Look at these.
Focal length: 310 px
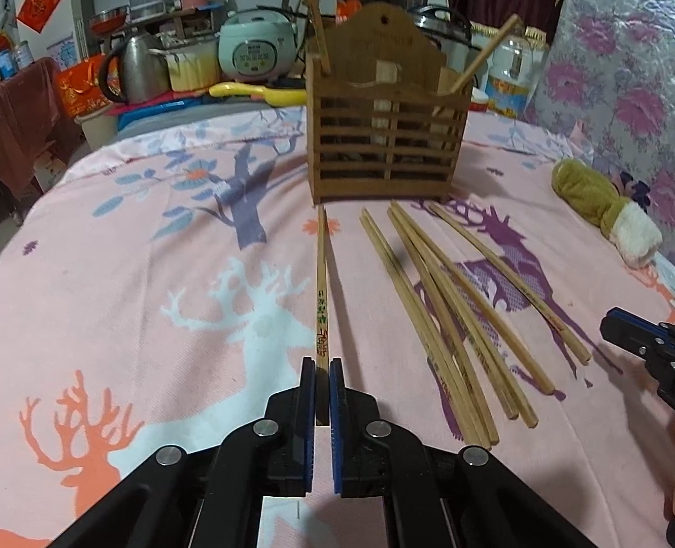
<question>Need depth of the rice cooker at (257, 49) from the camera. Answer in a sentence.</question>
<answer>The estimated depth of the rice cooker at (257, 49) from the camera is 627 millimeters.</answer>
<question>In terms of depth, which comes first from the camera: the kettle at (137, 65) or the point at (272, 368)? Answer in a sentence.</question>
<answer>Between the kettle at (137, 65) and the point at (272, 368), the one closer to the camera is the point at (272, 368).</answer>
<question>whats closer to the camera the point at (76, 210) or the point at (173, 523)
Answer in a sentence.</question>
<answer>Out of the point at (76, 210) and the point at (173, 523), closest to the camera is the point at (173, 523).</answer>
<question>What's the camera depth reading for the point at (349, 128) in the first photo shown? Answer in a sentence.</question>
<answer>The estimated depth of the point at (349, 128) in the first photo shown from the camera is 244 millimeters.</answer>
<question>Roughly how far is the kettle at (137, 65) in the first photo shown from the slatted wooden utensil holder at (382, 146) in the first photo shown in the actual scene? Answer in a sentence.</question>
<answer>The distance of the kettle at (137, 65) in the first photo shown from the slatted wooden utensil holder at (382, 146) in the first photo shown is about 829 millimeters.</answer>
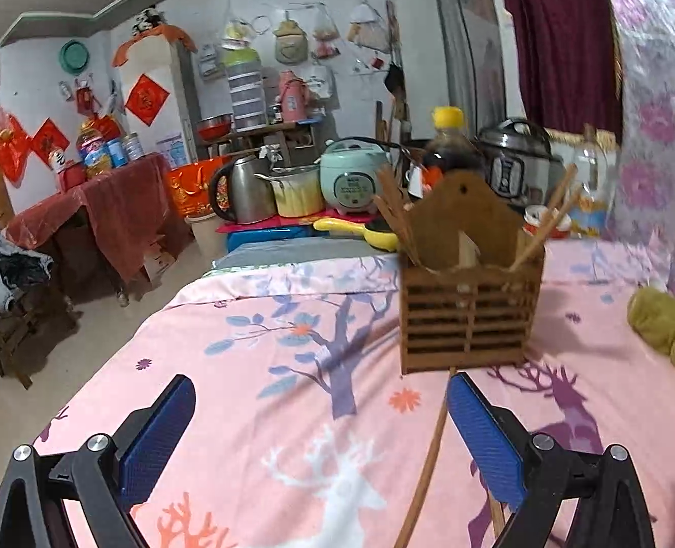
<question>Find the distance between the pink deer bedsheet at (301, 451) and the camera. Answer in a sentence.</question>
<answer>Seen from the camera, the pink deer bedsheet at (301, 451) lies at a depth of 230 millimeters.</answer>
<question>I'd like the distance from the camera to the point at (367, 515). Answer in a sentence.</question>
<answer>The camera sees the point at (367, 515) at a depth of 173 millimeters.</answer>
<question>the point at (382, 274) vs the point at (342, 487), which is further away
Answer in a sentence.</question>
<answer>Comparing how far the point at (382, 274) and the point at (342, 487) are from the camera, the farther is the point at (382, 274).</answer>
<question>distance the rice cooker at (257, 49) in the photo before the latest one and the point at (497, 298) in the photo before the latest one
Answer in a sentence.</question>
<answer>In the real scene, the rice cooker at (257, 49) in the photo before the latest one and the point at (497, 298) in the photo before the latest one are separated by 788 millimeters, point to point.</answer>
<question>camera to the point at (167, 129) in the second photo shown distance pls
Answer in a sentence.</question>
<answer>The image puts the point at (167, 129) in the second photo shown at a depth of 1896 millimeters.</answer>
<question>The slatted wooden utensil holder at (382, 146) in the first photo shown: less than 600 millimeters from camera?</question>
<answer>yes</answer>
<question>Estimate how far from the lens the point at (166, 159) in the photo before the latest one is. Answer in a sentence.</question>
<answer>The estimated depth of the point at (166, 159) in the photo before the latest one from the camera is 353 millimeters.</answer>
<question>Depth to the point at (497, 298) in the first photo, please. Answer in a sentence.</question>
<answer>In camera coordinates, the point at (497, 298) in the first photo has a depth of 214 millimeters.</answer>
